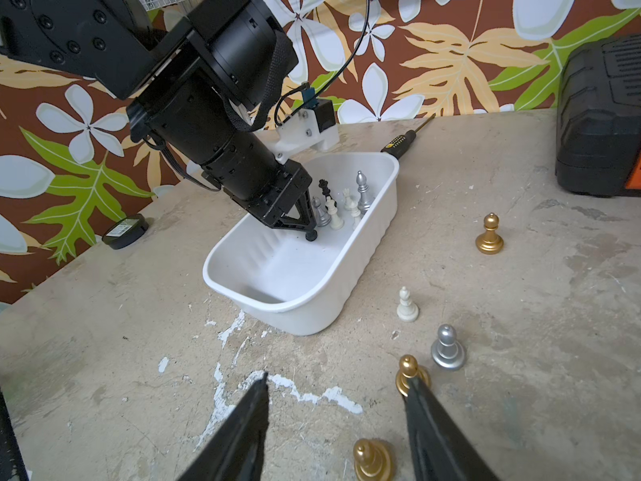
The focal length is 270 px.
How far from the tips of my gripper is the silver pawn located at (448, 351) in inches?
5.7 inches
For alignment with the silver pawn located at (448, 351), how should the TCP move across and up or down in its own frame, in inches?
right 3.4 inches, then down 3.0 inches
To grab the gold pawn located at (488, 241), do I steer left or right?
right
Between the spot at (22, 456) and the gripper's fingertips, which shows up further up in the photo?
the gripper's fingertips
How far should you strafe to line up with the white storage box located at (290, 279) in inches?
left 2.3 inches
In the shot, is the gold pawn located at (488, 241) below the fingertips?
no
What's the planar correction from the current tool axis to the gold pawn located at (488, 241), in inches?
right 6.0 inches, then down 1.4 inches
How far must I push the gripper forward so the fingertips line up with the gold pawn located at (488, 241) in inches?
7.3 inches
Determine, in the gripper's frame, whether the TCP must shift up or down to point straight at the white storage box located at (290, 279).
down
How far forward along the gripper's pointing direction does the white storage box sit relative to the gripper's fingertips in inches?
8.4 inches
